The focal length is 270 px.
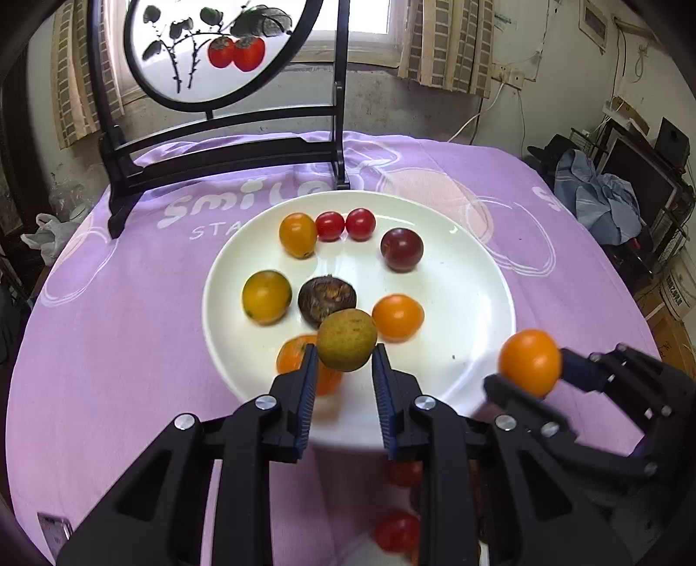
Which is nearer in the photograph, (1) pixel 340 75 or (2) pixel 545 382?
(2) pixel 545 382

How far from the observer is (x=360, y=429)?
14.9cm

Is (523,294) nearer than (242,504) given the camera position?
No

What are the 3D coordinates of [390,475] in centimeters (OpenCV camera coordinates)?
(2.8, 11.4, 13.1)

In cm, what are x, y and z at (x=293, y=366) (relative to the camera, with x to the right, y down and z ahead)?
(-3.0, 4.8, 15.4)

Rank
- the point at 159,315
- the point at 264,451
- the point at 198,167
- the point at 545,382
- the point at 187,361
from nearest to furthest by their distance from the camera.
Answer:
the point at 264,451 < the point at 545,382 < the point at 187,361 < the point at 159,315 < the point at 198,167

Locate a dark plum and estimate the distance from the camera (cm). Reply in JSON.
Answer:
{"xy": [401, 249], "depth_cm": 23.1}

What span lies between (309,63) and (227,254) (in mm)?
847

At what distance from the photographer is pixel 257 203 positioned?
30.8cm

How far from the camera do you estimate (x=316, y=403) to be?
16.7 cm

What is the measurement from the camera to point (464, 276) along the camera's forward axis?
244 millimetres

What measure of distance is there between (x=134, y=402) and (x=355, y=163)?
16.42 inches

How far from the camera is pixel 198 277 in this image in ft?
0.774

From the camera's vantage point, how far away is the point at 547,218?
0.330 metres

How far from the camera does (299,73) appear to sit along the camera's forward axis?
68.7 cm

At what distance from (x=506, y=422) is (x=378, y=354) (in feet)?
0.199

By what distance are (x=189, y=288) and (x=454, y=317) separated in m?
0.246

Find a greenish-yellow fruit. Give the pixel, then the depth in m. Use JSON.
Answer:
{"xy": [347, 340], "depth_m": 0.111}

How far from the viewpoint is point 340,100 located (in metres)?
0.272
